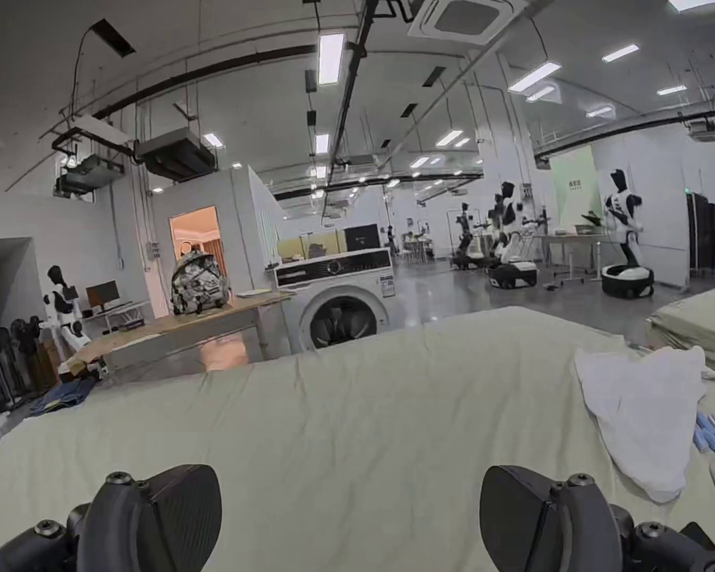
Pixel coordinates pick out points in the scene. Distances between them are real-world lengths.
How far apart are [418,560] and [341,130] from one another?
24.312 ft

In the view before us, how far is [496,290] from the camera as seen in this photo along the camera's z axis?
4.255 meters

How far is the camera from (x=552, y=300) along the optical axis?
3.195 metres

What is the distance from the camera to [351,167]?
26.489 feet

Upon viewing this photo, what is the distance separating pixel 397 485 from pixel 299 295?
1.190m

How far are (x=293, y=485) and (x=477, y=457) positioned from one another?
0.897ft

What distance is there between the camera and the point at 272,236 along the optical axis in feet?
24.618

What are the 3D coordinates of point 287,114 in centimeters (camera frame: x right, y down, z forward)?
(-181.2, -464.7, 715.0)

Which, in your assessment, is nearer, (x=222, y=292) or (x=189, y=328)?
(x=189, y=328)

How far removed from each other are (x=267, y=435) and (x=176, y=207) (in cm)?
683.0

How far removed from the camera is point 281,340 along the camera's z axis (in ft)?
4.896

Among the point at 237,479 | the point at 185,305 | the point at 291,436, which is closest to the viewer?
the point at 237,479

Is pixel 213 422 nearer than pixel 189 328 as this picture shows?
Yes

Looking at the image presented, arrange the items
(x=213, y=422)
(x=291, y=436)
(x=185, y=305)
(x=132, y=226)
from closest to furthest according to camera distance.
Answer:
(x=291, y=436)
(x=213, y=422)
(x=185, y=305)
(x=132, y=226)

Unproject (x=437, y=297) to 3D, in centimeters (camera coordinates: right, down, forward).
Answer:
(122.7, 15.1, 447.9)

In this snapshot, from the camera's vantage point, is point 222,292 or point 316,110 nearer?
point 222,292

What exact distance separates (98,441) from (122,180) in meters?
6.601

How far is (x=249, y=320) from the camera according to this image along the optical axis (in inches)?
54.11

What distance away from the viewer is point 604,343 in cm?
60.3

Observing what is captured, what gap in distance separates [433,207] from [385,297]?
6.703 m

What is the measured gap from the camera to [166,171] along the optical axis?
15.768 ft

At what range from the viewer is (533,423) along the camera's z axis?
1.309ft

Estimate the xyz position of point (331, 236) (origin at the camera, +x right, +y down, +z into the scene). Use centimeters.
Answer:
(-67.9, -131.7, 785.7)
